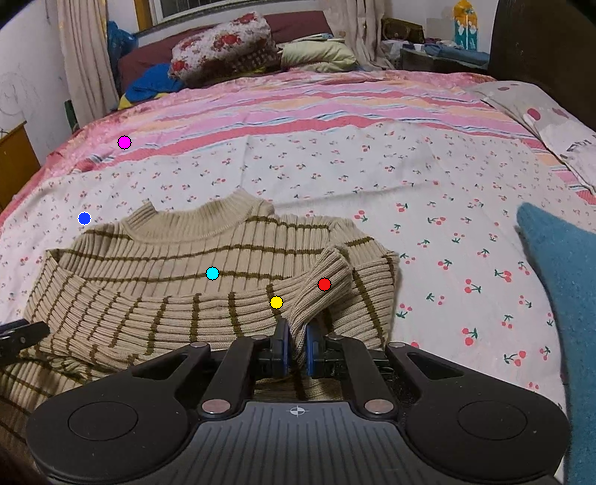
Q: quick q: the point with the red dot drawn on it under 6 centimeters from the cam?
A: Nope
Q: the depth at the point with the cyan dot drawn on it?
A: 22 centimeters
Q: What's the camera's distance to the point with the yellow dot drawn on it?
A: 16 centimeters
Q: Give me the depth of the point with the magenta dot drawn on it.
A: 52 centimeters
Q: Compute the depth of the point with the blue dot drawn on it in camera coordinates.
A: 32 centimeters
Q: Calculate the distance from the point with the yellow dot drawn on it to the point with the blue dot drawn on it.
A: 36 centimeters
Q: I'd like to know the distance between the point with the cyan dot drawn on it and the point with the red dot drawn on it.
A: 11 centimeters
